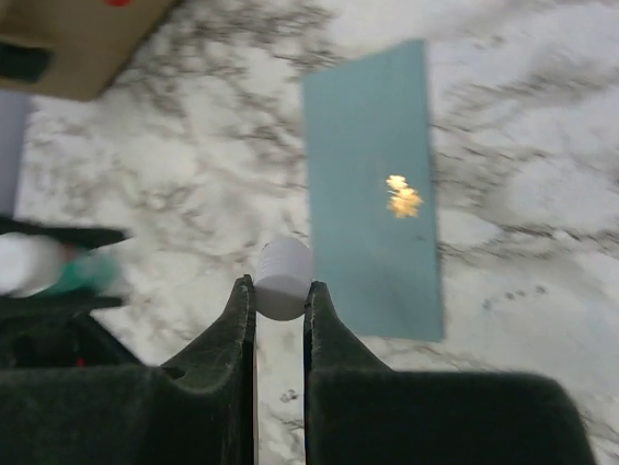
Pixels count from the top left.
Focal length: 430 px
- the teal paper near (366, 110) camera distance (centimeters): 33.9
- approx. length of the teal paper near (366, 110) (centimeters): 21.8
